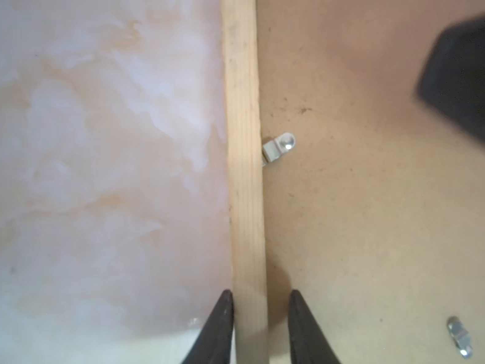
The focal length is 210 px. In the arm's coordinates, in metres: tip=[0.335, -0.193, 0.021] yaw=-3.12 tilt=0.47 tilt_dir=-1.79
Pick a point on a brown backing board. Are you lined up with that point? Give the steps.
Brown backing board: at (388, 224)
Going straight down, the gripper lands at: (259, 303)
Error right in the picture ≈ 0.064 m
Error up in the picture ≈ 0.032 m
Picture right, in the arm's axes = (cos(yaw), sin(yaw)) = (cos(-3.12), sin(-3.12)) = (-1.000, -0.022)
Picture up, in the arm's axes = (-sin(yaw), cos(yaw)) = (0.022, -1.000)
Move = error right · picture right + error up · picture up = 0.064 · (-1.000, -0.022) + 0.032 · (0.022, -1.000) = (-0.063, -0.033) m
New position = tip + move = (0.335, -0.193) + (-0.063, -0.033) = (0.272, -0.226) m
Length of the move = √((-0.063)² + (-0.033)²) = 0.071 m
Lined up (within 0.02 m)? 0.071 ≥ 0.02, so no
